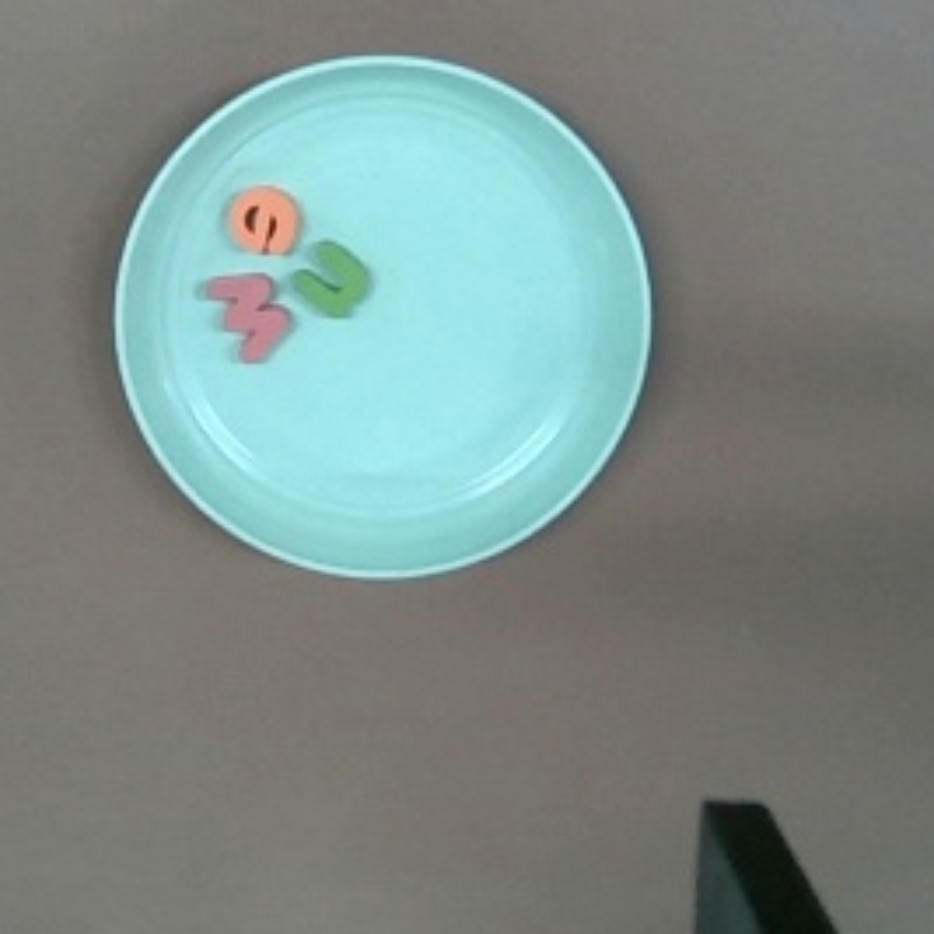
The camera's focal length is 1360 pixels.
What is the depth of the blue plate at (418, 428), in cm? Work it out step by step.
Actual size ≈ 19.8 cm
Opposite edges: (117, 316), (648, 316)
Apparent size = 648 - 117 = 531 px
Distance from the camera = focal length * actual size / apparent size = 1360 * 19.8 / 531 = 50.7 cm
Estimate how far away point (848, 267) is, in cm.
52.8
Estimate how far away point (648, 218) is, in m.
0.52
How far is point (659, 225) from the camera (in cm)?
52.3
